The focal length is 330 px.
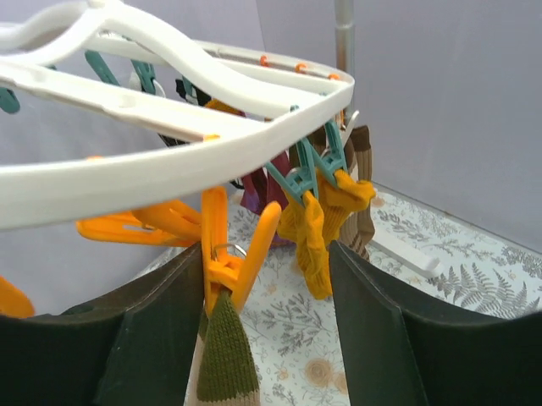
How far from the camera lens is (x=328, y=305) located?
1.792 feet

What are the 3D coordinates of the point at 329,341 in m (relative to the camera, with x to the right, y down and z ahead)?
(0.090, 0.206, 0.508)

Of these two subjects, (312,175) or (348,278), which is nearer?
(348,278)

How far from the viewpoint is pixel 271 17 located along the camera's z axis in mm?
633

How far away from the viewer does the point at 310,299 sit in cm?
56.0

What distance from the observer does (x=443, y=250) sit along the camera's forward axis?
1.892ft

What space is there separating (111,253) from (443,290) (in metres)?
0.588

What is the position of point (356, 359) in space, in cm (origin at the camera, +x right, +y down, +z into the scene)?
(2.6, 4.6, 10.0)

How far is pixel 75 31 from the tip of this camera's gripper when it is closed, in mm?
194

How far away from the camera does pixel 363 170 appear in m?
0.373

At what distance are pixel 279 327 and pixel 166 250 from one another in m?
0.300

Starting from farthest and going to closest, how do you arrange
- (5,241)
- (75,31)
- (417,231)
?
(417,231) > (5,241) > (75,31)

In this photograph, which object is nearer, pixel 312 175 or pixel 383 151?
pixel 312 175

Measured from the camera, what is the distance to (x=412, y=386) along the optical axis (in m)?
0.065

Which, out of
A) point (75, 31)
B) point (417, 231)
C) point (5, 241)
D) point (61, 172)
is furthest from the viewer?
point (417, 231)

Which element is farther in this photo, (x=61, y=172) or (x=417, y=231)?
(x=417, y=231)

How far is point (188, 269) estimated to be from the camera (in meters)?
0.112

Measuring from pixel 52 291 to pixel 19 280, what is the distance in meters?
0.058

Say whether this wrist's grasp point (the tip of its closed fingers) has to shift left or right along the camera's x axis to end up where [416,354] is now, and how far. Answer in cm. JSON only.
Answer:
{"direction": "right", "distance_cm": 2.8}

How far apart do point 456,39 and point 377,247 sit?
343 millimetres

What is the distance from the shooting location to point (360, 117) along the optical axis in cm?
65.5

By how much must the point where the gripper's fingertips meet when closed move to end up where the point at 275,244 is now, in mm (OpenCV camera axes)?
(10, 54, 491)

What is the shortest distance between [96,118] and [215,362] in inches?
19.48

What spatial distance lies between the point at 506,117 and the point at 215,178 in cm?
50.9

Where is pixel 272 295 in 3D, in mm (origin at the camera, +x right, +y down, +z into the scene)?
(2, 154, 577)

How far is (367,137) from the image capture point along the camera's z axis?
13.91 inches

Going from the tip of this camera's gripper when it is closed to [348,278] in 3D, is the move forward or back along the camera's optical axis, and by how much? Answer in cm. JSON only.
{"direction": "back", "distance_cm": 3.7}
